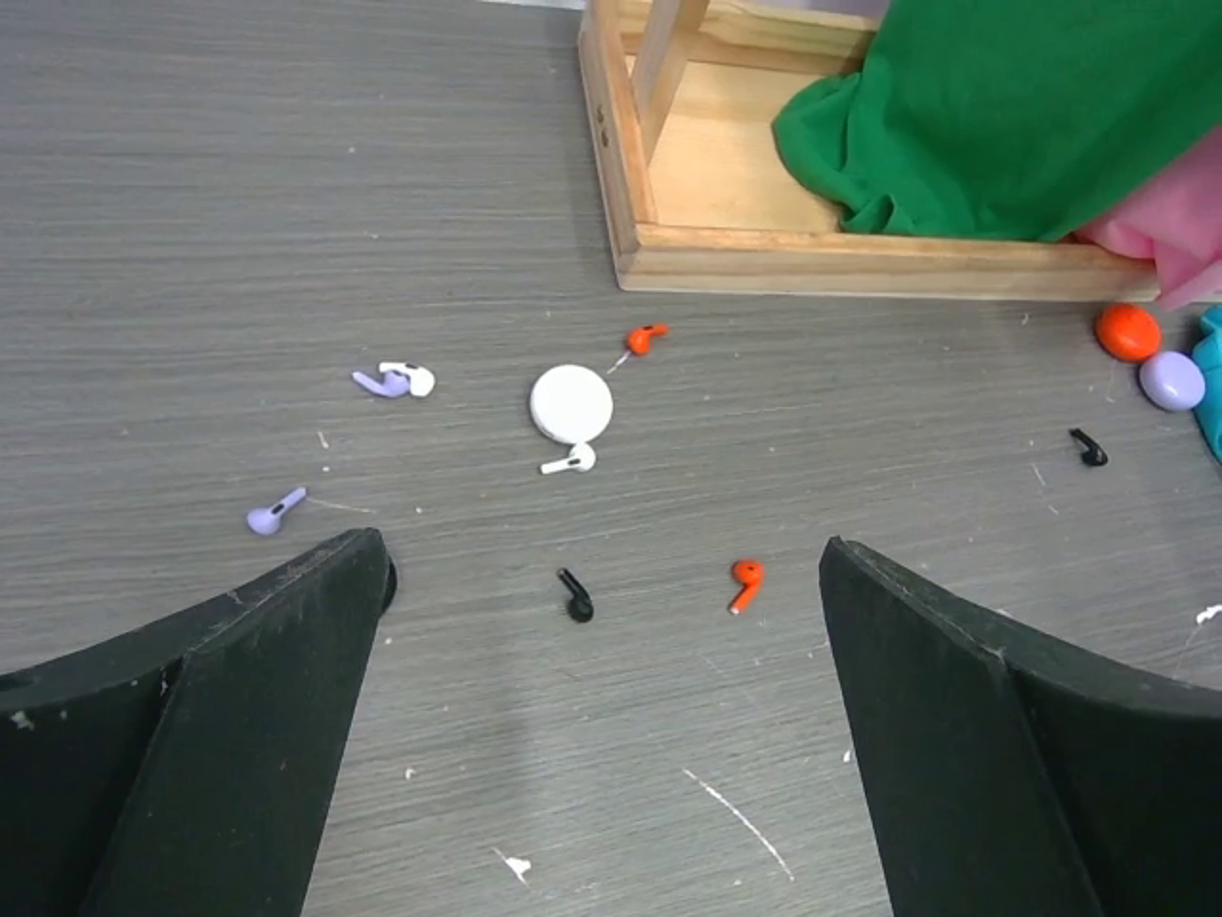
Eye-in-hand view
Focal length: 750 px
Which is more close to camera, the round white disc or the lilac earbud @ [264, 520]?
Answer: lilac earbud
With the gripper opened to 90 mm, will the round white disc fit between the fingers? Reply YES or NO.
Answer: YES
